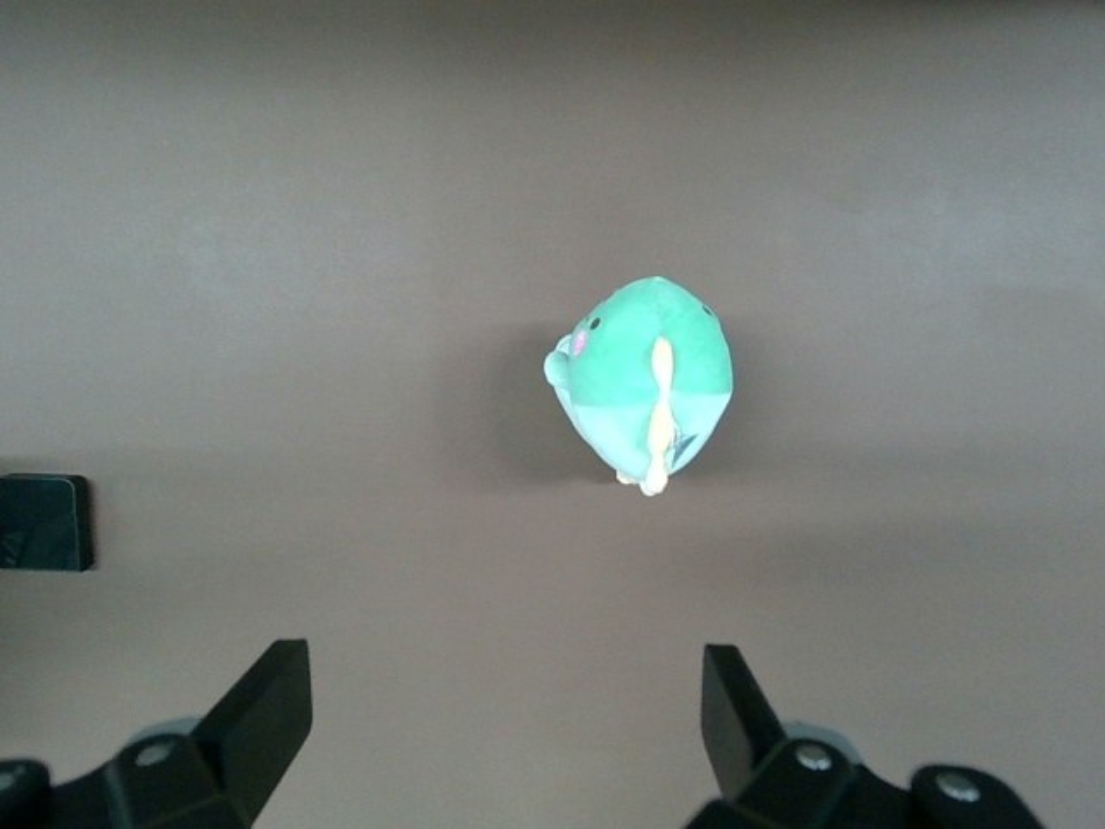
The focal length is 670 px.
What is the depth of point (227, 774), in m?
0.114
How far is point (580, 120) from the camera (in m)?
0.540
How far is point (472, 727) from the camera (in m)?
0.607
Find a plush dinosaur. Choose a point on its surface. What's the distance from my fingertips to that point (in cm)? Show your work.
Where the fingertips would meet: pixel (512, 660), depth ~ 16.4 cm
Plush dinosaur: pixel (643, 372), depth ~ 38.8 cm
Forward = object depth - fingertip depth = 38.8 - 16.4 = 22.4 cm
Right of the fingertips ~ 6.1 cm
Down from the fingertips ~ -8.6 cm
Total distance = sqrt(forward**2 + right**2 + down**2) = sqrt(22.4**2 + 6.1**2 + (-8.6)**2) = 24.8 cm
